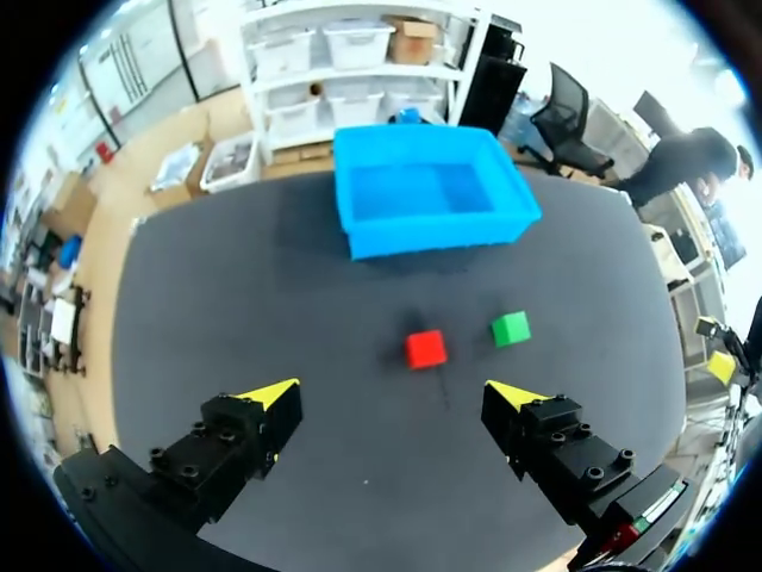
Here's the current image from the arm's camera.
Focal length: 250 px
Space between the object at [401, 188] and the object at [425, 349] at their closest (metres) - 0.093m
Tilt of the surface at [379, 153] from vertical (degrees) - 5°
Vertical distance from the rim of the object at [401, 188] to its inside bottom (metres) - 0.068m
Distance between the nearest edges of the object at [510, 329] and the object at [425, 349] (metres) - 0.068m
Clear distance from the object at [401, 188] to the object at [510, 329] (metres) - 0.091m
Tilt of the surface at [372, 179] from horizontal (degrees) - 3°
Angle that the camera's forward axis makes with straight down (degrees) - 22°
